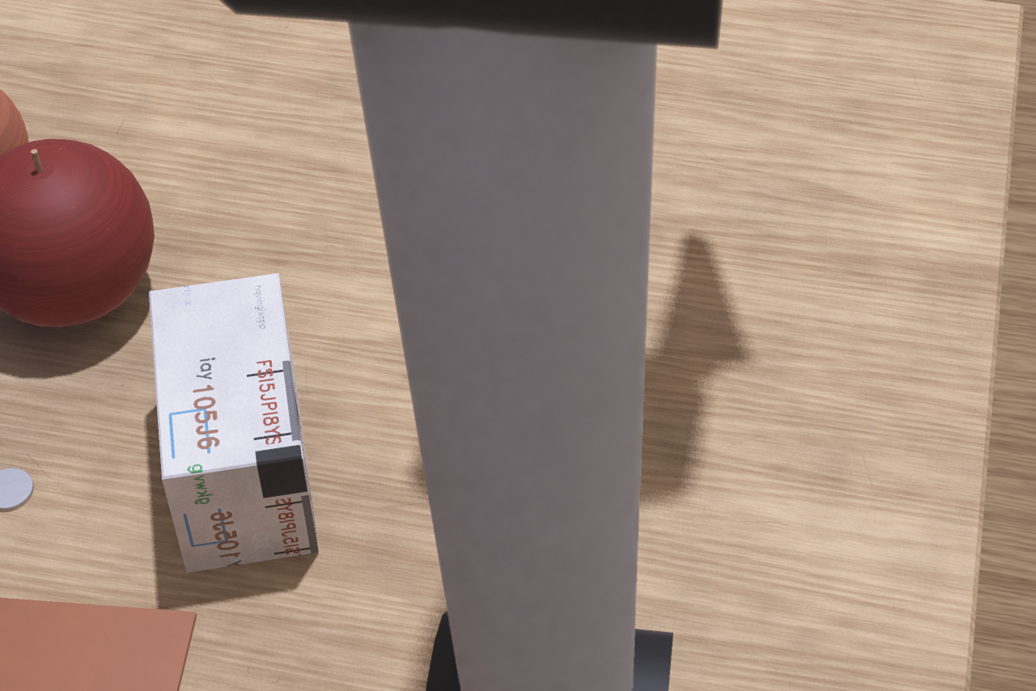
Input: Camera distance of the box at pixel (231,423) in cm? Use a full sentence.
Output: The camera depth at the box at pixel (231,423) is 70.0cm.
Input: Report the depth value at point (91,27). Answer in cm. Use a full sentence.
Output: Measured from the camera, point (91,27) is 93.9cm away.
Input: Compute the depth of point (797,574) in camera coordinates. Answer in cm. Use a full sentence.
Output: The estimated depth of point (797,574) from the camera is 72.6cm.
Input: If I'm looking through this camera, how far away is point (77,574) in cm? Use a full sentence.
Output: The camera is separated from point (77,574) by 73.1cm.
